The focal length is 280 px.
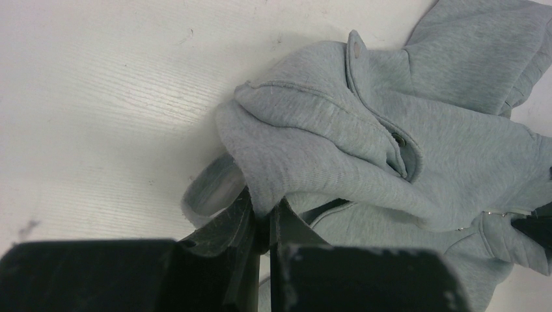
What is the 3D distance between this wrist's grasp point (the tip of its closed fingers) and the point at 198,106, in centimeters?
18.4

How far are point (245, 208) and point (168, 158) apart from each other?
0.213 metres

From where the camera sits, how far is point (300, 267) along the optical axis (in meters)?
0.032

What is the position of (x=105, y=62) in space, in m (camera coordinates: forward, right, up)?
(0.267, -0.161, 0.093)

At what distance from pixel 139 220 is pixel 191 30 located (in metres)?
0.205

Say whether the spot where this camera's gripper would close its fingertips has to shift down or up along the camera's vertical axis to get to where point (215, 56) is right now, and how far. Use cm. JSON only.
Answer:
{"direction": "up", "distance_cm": 12.7}

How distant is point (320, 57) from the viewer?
0.836 ft

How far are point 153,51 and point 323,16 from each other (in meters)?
0.200

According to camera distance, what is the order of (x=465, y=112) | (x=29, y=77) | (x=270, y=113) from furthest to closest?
(x=465, y=112) → (x=29, y=77) → (x=270, y=113)

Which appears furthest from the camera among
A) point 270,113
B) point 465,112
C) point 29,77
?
point 465,112

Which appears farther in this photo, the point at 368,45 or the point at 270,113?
the point at 368,45

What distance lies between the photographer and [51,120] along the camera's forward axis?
257 mm

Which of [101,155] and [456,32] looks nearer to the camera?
[101,155]

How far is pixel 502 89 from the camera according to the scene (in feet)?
1.112

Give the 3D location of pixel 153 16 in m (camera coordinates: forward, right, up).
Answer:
(0.276, -0.119, 0.142)

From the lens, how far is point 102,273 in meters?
0.032

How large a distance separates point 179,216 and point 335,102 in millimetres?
216

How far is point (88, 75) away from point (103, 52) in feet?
0.085

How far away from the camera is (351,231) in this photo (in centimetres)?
32.6

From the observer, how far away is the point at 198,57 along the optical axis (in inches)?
11.61

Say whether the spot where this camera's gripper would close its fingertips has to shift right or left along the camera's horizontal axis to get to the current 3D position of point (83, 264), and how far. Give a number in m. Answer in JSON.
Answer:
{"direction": "left", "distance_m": 0.017}

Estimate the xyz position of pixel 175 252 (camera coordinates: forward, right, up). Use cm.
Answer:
(3.7, -1.3, -1.2)

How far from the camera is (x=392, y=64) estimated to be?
1.118 feet

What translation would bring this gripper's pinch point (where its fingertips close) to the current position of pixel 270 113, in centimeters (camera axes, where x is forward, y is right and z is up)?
(2.2, 0.3, 4.5)

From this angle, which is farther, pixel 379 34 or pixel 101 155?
pixel 379 34

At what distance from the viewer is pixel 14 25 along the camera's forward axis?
241mm

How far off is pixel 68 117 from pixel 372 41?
0.356m
